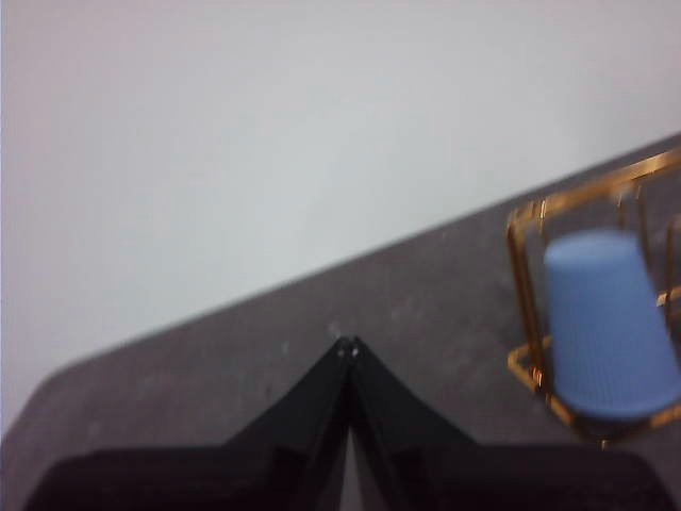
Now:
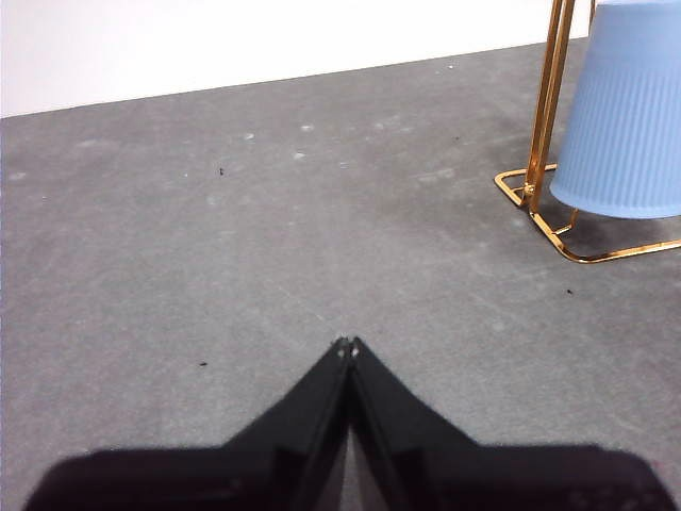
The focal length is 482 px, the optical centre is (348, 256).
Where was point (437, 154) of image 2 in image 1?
[453, 340]
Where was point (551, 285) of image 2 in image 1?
hidden
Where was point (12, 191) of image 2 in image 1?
hidden
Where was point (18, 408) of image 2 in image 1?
out of view
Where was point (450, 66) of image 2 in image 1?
[443, 235]
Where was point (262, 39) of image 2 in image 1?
[280, 251]
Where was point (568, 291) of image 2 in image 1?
hidden
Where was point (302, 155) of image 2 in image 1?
hidden
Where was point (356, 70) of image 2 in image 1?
[364, 255]
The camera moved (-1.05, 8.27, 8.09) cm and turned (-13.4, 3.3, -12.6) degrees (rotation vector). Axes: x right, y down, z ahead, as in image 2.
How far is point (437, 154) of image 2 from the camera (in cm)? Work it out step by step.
Match in image 1: (453, 340)
Lens distortion: small
Corrected for the turn = (453, 340) rotated by (13.4, -3.3, 12.6) degrees = (415, 244)
Shift in y = 244 - 154 = 90 px
Pixels from centre = 244 - 256 = -12 px
Depth = (focal length * move down - pixels from centre * move ahead) / shift = (482 * 8.27 - (-12) * 8.09) / 90 = (3986.14 - (-97.08)) / 90 = 4083.22 / 90 = 45.4 cm
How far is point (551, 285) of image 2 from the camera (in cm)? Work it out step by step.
Match in image 1: hidden, so can't triangulate
Depth: about 30.0 cm
